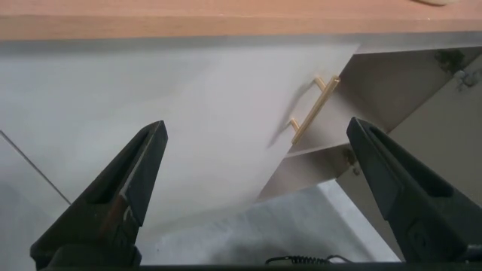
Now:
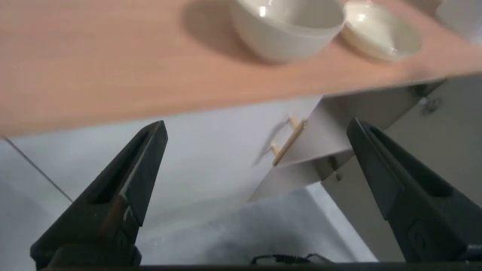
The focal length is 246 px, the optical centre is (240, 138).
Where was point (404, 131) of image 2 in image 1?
[436, 112]
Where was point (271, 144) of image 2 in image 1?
[291, 118]
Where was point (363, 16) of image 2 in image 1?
out of view
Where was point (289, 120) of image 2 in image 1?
[315, 80]
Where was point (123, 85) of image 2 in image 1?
out of view
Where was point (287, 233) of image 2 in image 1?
[300, 236]
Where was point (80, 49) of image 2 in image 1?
out of view
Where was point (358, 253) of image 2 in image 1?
[380, 257]
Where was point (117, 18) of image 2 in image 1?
out of view
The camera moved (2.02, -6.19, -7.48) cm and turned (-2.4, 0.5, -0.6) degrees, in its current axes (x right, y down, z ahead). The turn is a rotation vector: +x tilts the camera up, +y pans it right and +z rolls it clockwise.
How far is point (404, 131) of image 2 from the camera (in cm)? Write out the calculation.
In image 1: (436, 112)
Lens distortion: small
Corrected for the turn = (436, 112) rotated by (2.4, -0.5, 0.6) degrees = (434, 104)
Disparity in x = 434 - 404 = 30 px
Pixels from centre = 434 - 240 = 194 px
Depth = (focal length * move right - pixels from centre * move ahead) / disparity = (246 * 2.02 - 194 * (-7.48)) / 30 = (496.92 - (-1451.12)) / 30 = 1948.04 / 30 = 64.9 cm
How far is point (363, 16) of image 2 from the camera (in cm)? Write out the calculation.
In image 1: out of view, so can't triangulate
Depth by eye ≈ 42.7 cm
